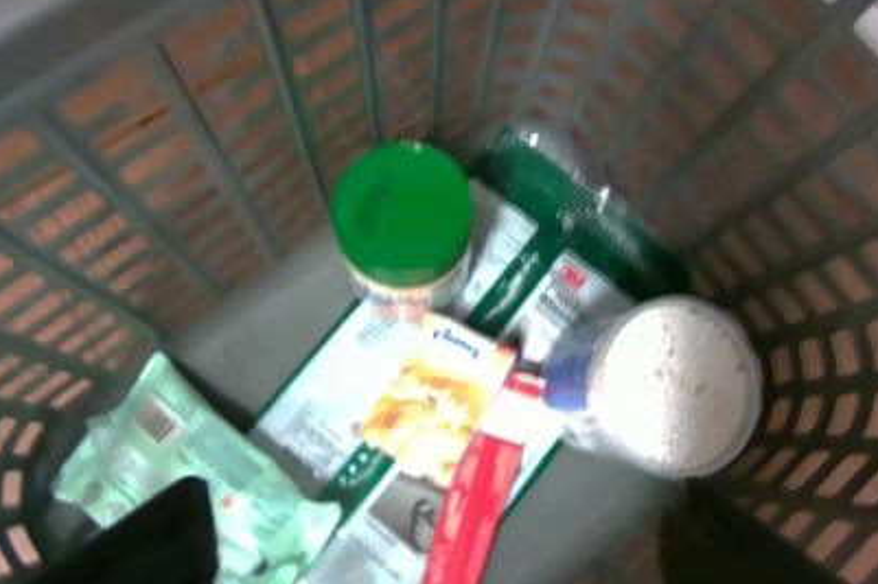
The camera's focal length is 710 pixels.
With y measured upward from the image's bottom edge, which of the green-lidded jar or the red packet at (484, 477) comes first when sorting by y descending? Return JSON. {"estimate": "the green-lidded jar"}
Moving your eyes upward from the bottom of the picture, which do you hit first: the red packet at (484, 477) or the green-lidded jar? Return JSON. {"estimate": "the red packet"}
